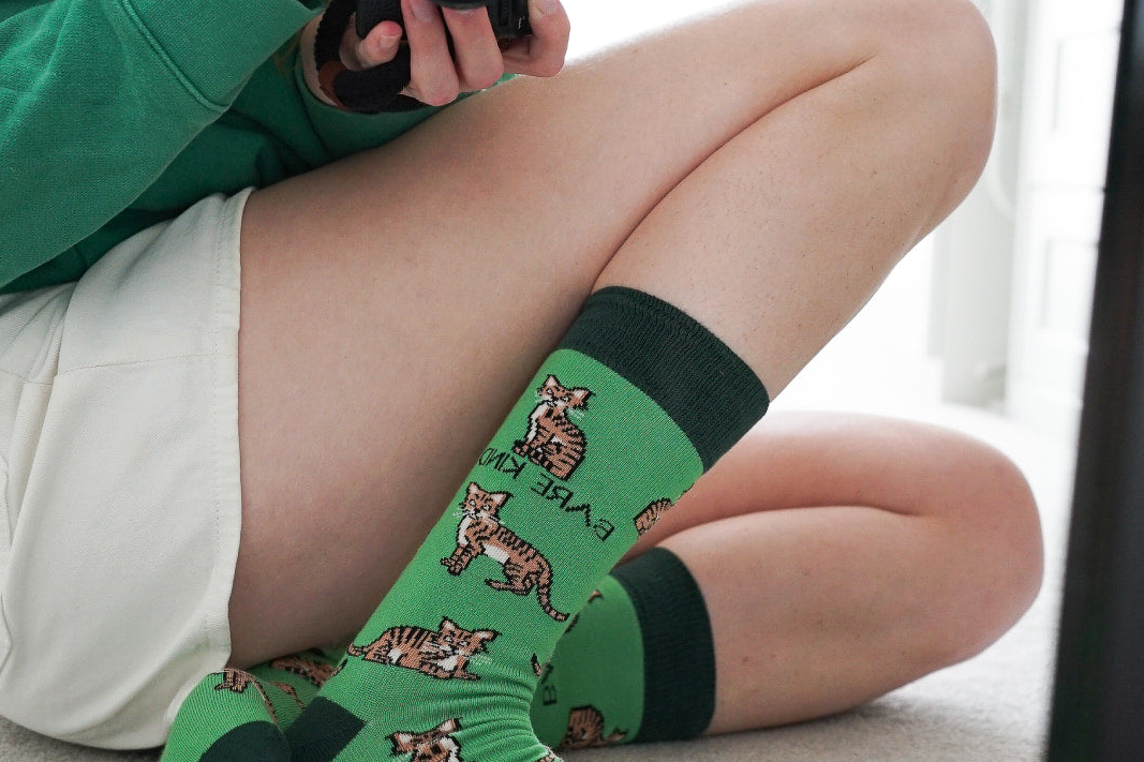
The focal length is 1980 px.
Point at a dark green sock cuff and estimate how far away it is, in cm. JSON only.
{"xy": [672, 364], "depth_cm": 85.8}
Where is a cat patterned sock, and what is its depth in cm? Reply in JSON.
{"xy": [489, 641], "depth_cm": 85.6}
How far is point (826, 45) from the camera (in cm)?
92.6
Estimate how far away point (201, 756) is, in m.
0.847
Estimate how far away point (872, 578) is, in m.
1.064
